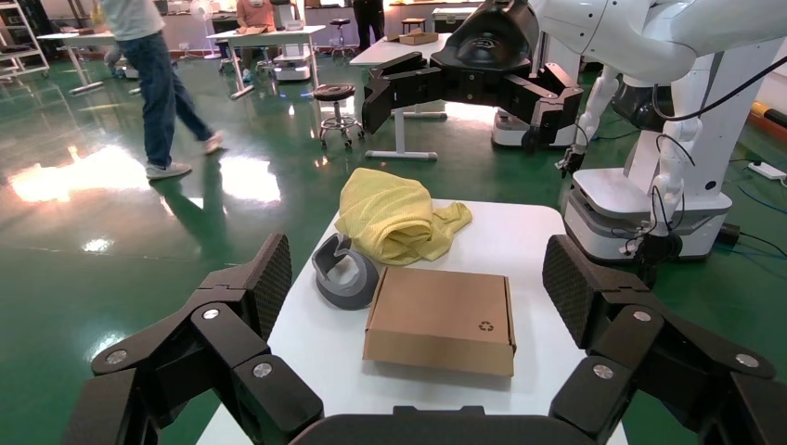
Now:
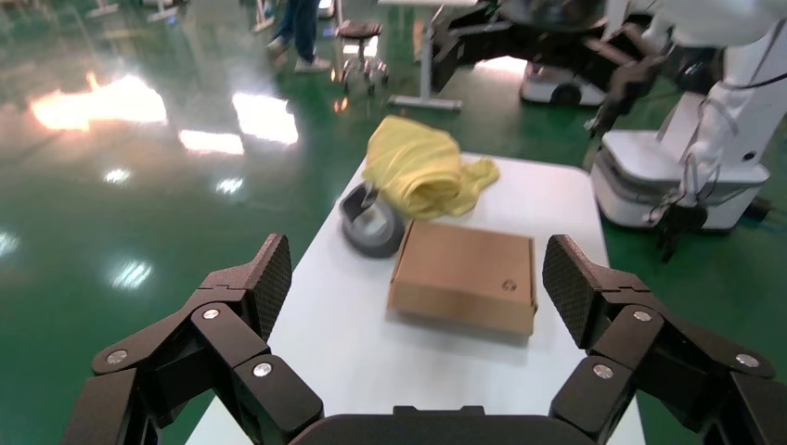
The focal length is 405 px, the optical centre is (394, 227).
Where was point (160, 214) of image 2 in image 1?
[138, 280]
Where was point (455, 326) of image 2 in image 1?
[433, 373]
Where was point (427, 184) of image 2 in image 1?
[399, 230]
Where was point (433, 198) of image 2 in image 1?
[406, 244]
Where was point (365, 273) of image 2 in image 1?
[340, 324]
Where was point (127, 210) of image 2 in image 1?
[104, 279]
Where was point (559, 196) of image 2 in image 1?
[531, 234]
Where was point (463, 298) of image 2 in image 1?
[439, 343]
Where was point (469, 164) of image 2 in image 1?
[440, 208]
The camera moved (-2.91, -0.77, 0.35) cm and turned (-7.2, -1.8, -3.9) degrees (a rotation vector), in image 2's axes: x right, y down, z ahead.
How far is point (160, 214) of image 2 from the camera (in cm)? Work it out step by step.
Same point in image 1: (138, 280)
Lens distortion: small
Corrected for the turn = (138, 280) rotated by (7.2, 1.8, 3.9) degrees = (156, 212)
Parallax in x = 156 - 160 = -4 px, too small to triangulate
Depth ≈ 219.5 cm
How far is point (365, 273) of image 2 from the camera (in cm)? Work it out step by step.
Same point in image 1: (340, 324)
Lens distortion: small
Corrected for the turn = (340, 324) rotated by (7.2, 1.8, 3.9) degrees = (349, 268)
Parallax in x = 349 - 365 = -16 px
Pixels from centre = 349 - 394 = -45 px
Depth = (focal length · move right - pixels from centre · move ahead) / parallax = (405 · (-2.91) - (-45) · 0.35) / (-16) = (-1178.55 - (-15.75)) / (-16) = -1162.8 / (-16) = 72.7 cm
